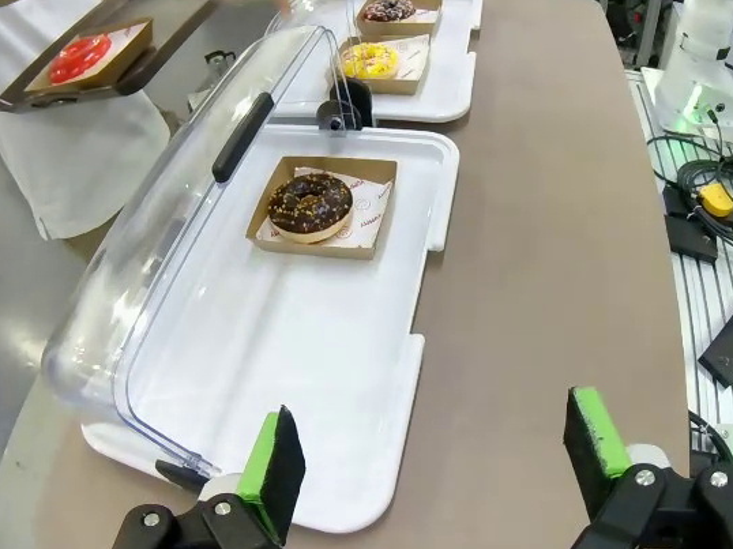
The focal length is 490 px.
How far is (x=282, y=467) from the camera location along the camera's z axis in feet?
0.370

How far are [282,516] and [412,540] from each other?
0.291 m

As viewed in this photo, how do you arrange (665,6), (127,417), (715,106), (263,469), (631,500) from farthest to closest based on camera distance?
(665,6) > (715,106) > (127,417) > (263,469) > (631,500)

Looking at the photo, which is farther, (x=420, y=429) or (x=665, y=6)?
(x=665, y=6)

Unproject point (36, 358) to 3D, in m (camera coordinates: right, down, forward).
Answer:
(-1.134, 0.290, 1.419)

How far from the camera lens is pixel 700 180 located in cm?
78.3

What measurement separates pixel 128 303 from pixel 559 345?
38.1cm

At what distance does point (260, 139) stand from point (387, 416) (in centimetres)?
42.8

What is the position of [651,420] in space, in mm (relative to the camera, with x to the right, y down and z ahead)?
(260, 134, 387)

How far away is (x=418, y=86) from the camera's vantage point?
72.9 cm

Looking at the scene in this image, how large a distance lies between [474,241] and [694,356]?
38.0 cm

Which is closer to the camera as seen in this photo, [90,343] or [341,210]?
[90,343]

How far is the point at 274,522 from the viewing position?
0.097 m

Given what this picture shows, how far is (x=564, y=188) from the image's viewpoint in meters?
0.589

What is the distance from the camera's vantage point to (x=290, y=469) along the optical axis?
11.8 cm

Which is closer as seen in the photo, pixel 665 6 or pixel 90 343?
pixel 90 343

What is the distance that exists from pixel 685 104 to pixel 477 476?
37.02 inches

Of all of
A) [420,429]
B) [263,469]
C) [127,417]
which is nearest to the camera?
[263,469]

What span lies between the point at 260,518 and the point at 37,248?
2.126m

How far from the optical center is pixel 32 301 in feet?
5.156

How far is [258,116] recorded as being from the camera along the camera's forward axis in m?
0.367

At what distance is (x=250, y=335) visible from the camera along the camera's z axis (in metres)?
0.460

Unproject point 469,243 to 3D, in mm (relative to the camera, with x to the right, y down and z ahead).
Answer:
(113, -34, 535)
